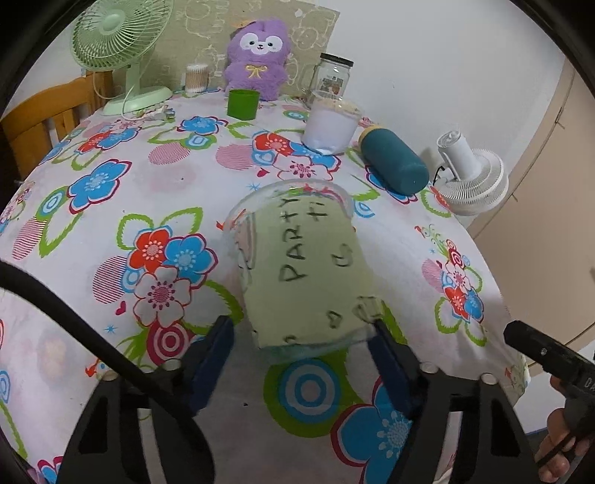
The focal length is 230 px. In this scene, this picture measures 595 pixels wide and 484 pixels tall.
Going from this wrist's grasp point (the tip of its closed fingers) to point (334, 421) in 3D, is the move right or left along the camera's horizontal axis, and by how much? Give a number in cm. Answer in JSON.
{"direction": "right", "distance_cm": 1.9}

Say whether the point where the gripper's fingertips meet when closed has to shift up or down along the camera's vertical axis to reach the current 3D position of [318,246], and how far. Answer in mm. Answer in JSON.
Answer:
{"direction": "up", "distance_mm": 40}

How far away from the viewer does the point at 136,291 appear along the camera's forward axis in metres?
0.12

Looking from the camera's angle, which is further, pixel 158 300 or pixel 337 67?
pixel 337 67

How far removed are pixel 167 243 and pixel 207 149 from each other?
0.15 meters

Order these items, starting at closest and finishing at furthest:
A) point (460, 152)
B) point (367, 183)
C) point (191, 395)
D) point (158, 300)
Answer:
point (191, 395) → point (158, 300) → point (367, 183) → point (460, 152)

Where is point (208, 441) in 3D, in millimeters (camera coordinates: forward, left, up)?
(82, 46, -92)

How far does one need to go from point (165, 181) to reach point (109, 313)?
136 mm

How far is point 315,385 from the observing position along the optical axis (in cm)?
11.6

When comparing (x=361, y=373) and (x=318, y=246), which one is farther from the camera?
(x=361, y=373)

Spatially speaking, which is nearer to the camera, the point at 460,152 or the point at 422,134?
the point at 460,152

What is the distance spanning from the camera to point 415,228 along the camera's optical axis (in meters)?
0.23

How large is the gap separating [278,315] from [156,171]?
0.687ft

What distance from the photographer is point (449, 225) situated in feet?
0.88

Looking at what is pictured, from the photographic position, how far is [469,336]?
6.33 inches

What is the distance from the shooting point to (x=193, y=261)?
0.473 ft

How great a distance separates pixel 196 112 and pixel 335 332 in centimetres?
40.6

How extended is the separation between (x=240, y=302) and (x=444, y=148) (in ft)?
2.35

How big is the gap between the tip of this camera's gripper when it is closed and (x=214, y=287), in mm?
57

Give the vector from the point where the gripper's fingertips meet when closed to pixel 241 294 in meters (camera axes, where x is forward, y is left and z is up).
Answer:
(0.010, 0.037, 0.013)

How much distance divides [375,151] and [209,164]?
21.1 centimetres

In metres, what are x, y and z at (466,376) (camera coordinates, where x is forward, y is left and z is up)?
(0.135, -0.140, -0.098)

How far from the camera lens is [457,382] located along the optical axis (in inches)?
2.45

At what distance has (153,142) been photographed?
0.23 metres

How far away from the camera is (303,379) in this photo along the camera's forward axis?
4.59 inches

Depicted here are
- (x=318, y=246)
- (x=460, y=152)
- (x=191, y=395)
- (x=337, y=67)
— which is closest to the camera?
(x=191, y=395)

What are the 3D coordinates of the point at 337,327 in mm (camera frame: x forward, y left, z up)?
(80, -14, -25)
